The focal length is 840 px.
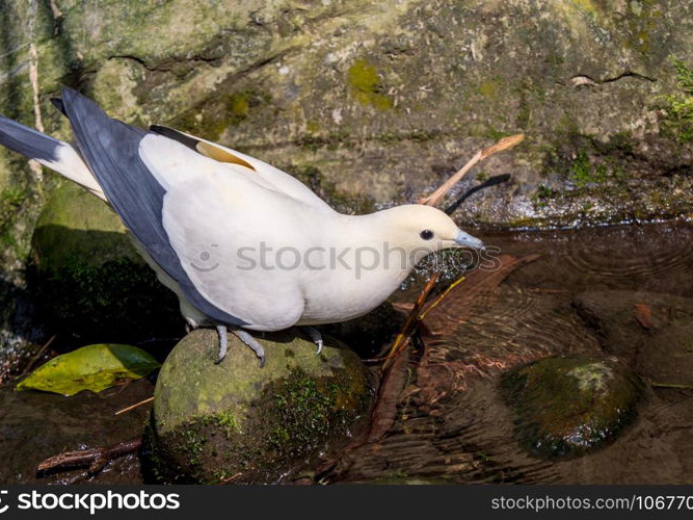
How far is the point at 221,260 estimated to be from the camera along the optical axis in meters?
4.30

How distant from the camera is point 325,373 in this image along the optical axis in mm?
4539

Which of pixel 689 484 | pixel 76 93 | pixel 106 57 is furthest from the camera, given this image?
pixel 106 57

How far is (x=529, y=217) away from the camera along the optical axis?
6076 millimetres

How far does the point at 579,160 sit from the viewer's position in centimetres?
612

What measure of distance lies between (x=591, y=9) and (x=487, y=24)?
805mm

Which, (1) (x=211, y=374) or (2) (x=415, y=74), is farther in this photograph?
(2) (x=415, y=74)

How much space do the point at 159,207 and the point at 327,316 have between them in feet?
3.48

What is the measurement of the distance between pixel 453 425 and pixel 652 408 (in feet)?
3.37

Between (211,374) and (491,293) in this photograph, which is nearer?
(211,374)

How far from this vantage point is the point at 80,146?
4.60 m

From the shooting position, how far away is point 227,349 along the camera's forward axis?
4394mm

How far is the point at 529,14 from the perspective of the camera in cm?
623

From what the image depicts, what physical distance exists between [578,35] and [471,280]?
6.83ft

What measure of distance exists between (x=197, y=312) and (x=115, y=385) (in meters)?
0.90

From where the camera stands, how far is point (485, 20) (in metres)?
6.22

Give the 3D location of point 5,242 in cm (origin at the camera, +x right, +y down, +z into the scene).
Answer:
(-224, -11, 550)

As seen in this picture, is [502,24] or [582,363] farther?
[502,24]

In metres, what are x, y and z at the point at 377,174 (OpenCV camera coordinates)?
(0.22, -0.62, 6.04)

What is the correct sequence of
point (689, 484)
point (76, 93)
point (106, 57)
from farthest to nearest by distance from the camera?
point (106, 57), point (76, 93), point (689, 484)

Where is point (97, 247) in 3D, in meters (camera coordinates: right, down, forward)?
(-1.60, -0.08, 5.37)

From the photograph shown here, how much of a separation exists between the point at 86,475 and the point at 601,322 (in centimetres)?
310

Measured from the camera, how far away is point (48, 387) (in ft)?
16.5
